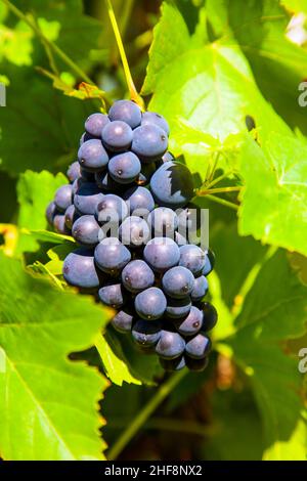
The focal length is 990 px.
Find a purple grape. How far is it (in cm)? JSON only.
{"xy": [81, 269], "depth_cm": 39.5}
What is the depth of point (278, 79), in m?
0.467
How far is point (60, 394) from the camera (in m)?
0.378
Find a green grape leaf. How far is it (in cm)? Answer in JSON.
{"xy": [37, 208], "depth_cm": 47.8}
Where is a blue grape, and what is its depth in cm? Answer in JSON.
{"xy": [172, 185], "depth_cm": 39.3}
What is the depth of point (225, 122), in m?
0.454
